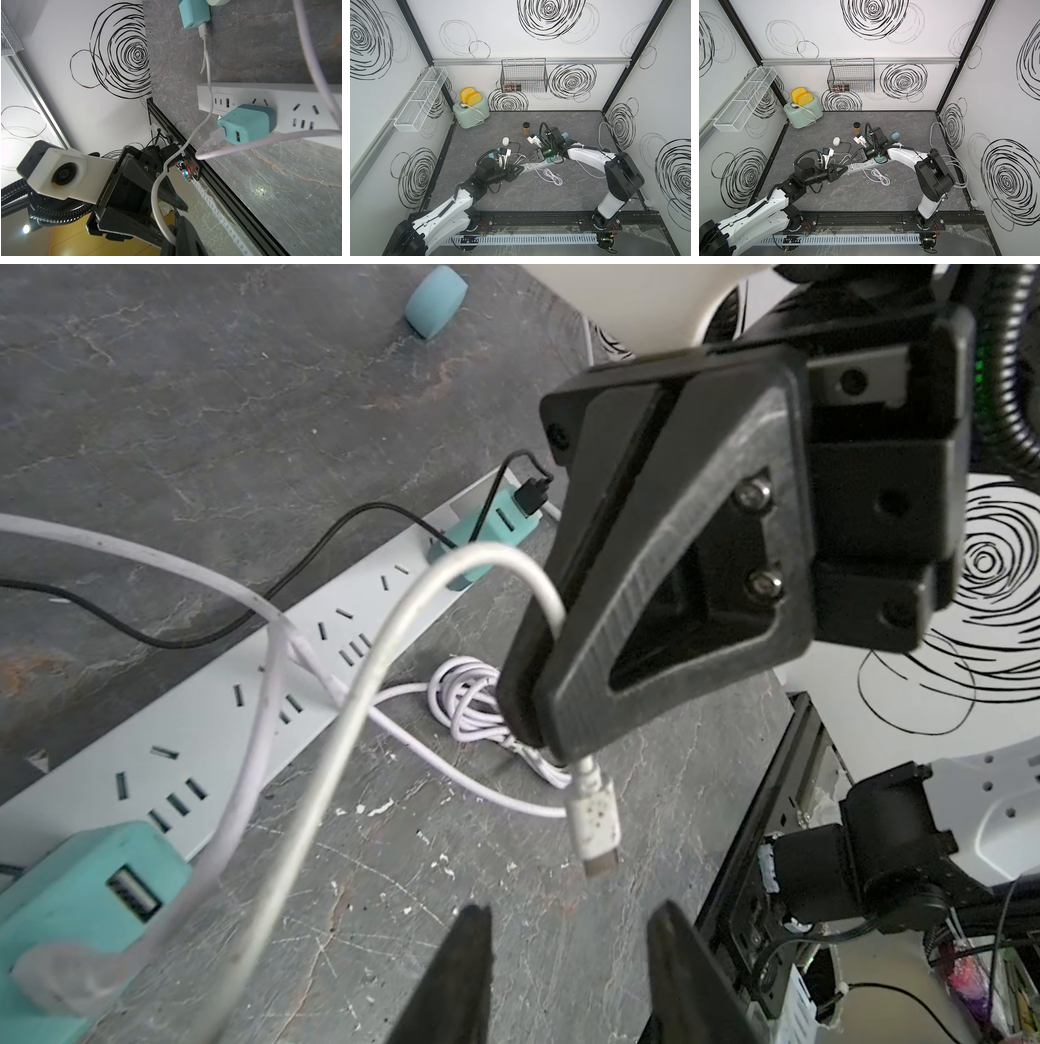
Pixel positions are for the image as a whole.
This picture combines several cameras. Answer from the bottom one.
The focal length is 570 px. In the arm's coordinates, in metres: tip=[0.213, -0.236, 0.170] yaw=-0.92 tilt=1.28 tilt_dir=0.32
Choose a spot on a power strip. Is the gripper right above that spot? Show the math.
Power strip: at (215, 746)
Going straight down, the gripper lands at: (192, 991)
Error right in the picture: about -0.025 m, ignoring height (the point only appears right of the landing spot because of the viewpoint)
Error up in the picture: about 0.061 m
Picture right, in the arm's axes = (cos(yaw), sin(yaw)) = (cos(-0.92), sin(-0.92)) = (0.606, -0.796)
Picture up, in the arm's axes = (-sin(yaw), cos(yaw)) = (0.796, 0.606)
Move = error right * picture right + error up * picture up = -0.025 * (0.606, -0.796) + 0.061 * (0.796, 0.606) = (0.033, 0.057) m
Target = tip + move = (0.213, -0.236) + (0.033, 0.057) = (0.246, -0.179) m
Distance to move = sqrt(0.033^2 + 0.057^2) = 0.066 m
Lined up (within 0.02 m)? 0.066 >= 0.02, so no
